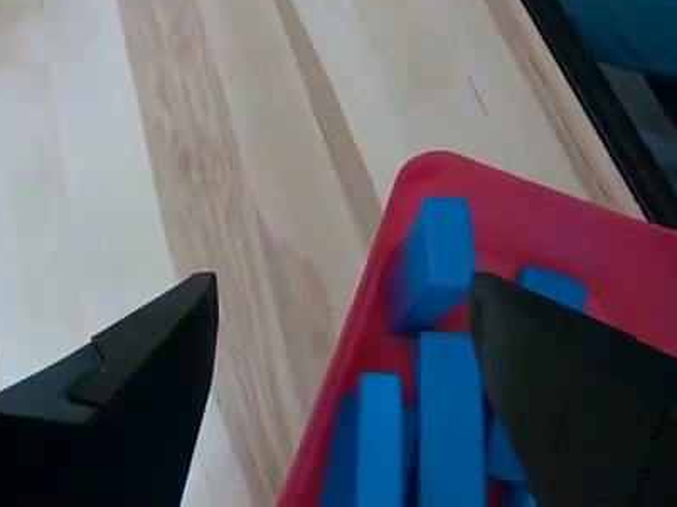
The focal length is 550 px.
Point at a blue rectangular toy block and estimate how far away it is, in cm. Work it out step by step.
Pixel: (378, 457)
Edges: (357, 439), (403, 439)
Apparent size = 403 - 357 = 46 px
True size ~ 1.5 cm
Depth = focal length * true size / apparent size = 550 * 1.5 / 46 = 17.9 cm
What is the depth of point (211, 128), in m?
0.289
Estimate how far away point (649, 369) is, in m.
0.067
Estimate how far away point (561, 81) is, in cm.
30.2
